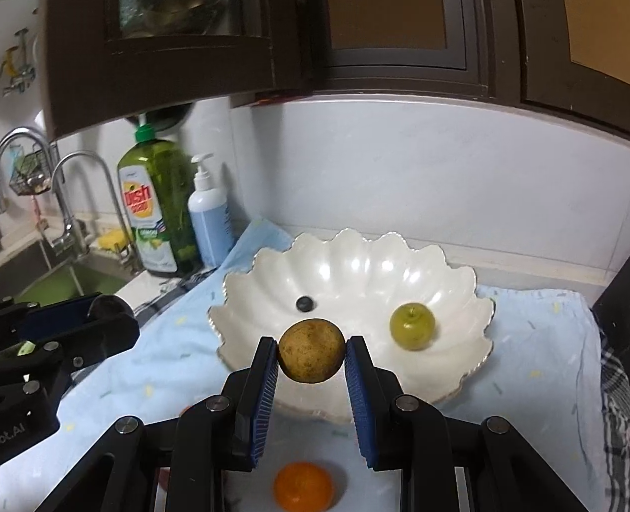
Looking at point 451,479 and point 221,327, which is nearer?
point 451,479

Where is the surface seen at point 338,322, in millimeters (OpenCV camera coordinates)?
(28, 77, 354)

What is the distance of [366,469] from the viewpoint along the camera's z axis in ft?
0.654

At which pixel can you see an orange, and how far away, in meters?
(304, 487), 0.166 meters

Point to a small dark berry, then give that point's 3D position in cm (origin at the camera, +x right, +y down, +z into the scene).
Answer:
(305, 303), at (-1.1, 5.8, 36.9)

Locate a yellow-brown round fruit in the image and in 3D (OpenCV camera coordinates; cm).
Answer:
[312,350], at (-0.1, 3.4, 10.8)

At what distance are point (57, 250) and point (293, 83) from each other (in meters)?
0.656

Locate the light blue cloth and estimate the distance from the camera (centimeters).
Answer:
(537, 367), 25.5 centimeters

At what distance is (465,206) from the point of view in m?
0.361

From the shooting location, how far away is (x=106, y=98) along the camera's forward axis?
0.189 m

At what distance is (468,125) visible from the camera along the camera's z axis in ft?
1.015

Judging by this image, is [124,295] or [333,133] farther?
[124,295]

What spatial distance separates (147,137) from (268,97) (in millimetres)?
193

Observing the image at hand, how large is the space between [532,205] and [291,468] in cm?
39.4

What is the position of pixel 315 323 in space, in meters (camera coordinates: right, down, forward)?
(0.000, 0.026, 0.117)

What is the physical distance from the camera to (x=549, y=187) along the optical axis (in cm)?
30.0

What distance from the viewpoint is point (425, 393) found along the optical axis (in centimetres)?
22.3

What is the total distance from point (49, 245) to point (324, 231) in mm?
660

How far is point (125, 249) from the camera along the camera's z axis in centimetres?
59.3

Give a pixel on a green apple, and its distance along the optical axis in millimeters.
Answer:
(411,324), 286 millimeters

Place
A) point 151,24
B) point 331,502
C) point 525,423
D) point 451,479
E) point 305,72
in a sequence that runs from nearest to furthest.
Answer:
point 451,479 < point 331,502 < point 525,423 < point 151,24 < point 305,72

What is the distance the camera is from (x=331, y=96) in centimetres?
37.4
